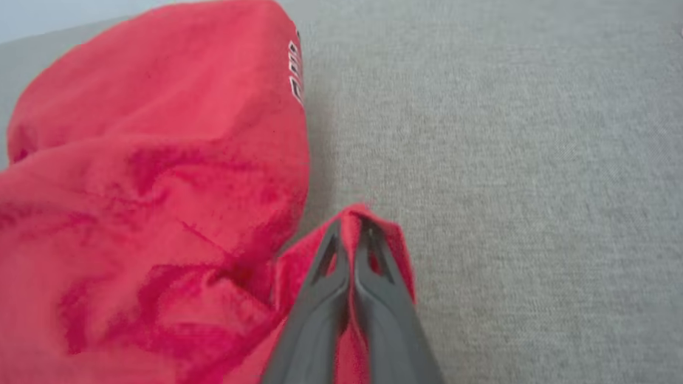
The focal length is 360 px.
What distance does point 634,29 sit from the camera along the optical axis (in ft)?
0.661

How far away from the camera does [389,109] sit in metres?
0.200

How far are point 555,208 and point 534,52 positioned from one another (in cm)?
10.4

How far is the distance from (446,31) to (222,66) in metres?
0.146

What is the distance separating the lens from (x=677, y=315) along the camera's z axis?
11.6 centimetres

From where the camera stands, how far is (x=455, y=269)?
0.144 m

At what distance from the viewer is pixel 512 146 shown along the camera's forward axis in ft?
0.557

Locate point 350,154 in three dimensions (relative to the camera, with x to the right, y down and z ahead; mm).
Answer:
(5, -19, 188)

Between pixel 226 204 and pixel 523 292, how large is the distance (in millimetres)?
118

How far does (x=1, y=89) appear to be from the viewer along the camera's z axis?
1.045ft

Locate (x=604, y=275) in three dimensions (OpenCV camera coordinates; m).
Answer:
(0.101, 0.032, 0.129)

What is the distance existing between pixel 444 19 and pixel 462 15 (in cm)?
1.2

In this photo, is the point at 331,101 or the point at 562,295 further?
the point at 331,101

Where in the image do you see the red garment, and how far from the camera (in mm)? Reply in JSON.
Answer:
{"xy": [114, 258], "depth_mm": 133}

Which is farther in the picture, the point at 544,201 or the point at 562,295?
the point at 544,201

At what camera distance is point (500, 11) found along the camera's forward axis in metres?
0.235

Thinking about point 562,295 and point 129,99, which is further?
point 129,99

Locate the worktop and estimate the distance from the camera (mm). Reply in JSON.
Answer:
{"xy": [556, 147], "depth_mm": 164}

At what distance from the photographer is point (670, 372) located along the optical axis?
109 mm
